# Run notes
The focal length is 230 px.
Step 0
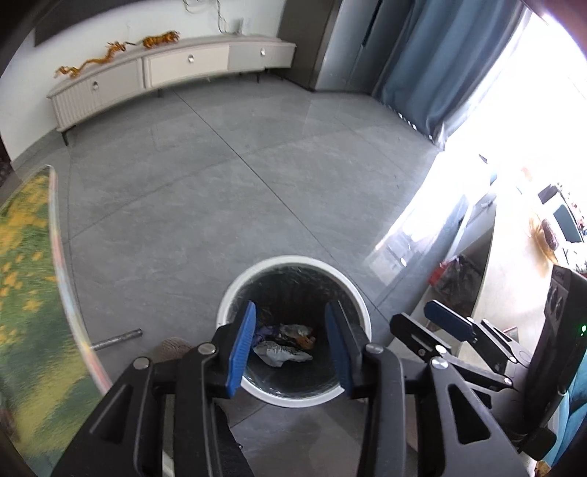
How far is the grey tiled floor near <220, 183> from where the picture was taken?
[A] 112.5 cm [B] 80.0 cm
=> B
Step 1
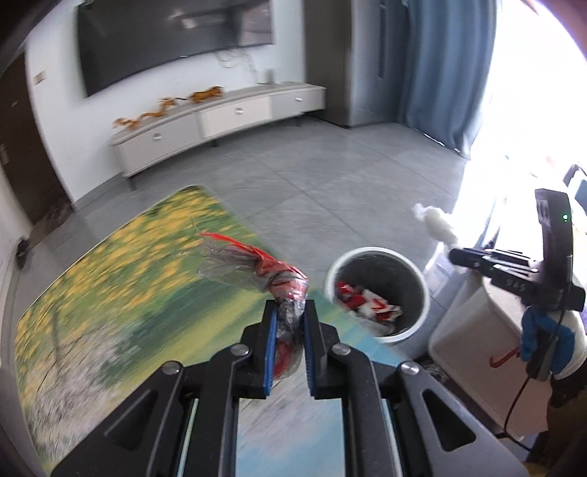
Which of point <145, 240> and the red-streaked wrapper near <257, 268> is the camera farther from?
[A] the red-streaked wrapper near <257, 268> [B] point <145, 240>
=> B
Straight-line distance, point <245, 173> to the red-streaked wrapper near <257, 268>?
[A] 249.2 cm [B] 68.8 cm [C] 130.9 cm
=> C
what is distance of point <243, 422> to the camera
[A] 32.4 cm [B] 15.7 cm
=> B
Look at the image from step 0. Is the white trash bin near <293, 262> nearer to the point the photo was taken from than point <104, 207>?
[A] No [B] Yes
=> B
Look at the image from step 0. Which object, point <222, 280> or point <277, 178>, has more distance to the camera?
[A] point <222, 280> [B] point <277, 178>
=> B
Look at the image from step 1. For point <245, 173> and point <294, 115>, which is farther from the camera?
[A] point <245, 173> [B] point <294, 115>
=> B
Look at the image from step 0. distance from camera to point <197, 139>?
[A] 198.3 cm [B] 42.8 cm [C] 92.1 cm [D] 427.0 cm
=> C
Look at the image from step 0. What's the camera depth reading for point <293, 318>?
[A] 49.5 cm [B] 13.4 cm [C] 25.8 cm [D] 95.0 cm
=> A
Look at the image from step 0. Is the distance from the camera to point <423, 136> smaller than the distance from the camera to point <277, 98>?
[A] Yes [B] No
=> B
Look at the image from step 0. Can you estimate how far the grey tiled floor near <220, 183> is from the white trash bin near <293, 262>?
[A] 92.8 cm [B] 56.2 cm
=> B
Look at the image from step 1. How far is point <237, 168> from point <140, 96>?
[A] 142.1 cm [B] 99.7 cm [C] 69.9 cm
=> B
